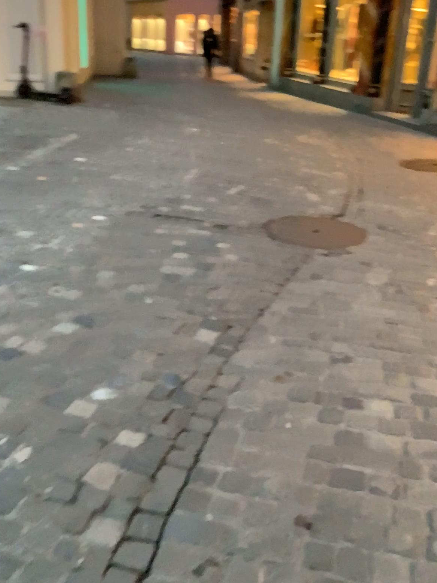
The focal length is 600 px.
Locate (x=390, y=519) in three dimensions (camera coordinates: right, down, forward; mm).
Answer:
(484, 641, 1696)

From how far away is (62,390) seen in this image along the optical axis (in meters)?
2.24

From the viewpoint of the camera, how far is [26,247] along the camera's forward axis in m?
3.63

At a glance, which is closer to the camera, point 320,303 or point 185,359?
point 185,359

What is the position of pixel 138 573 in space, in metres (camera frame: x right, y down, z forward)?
(-0.20, 0.71, 1.52)

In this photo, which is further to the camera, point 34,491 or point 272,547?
point 34,491

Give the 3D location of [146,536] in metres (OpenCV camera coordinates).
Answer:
(-0.19, 0.66, 1.64)

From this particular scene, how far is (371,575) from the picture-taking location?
152 cm

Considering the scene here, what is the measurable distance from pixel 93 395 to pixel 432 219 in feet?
10.9

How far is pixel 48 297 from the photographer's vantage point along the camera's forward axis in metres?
2.97

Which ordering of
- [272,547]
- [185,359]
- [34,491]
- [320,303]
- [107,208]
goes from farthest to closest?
1. [107,208]
2. [320,303]
3. [185,359]
4. [34,491]
5. [272,547]

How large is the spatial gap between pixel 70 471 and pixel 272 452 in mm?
645

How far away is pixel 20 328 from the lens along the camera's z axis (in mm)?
2658

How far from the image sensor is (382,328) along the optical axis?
2.83m

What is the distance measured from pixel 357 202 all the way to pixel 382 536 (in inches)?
145

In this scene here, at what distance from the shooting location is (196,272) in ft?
11.2

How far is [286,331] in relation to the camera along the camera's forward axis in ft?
9.14

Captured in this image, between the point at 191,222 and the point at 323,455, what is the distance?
259cm

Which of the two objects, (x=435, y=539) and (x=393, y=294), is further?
(x=393, y=294)

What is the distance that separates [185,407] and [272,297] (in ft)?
3.58

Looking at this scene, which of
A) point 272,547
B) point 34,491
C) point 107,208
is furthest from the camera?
point 107,208

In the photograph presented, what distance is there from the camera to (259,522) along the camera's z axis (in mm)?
1689

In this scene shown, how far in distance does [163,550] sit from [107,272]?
1.94 m
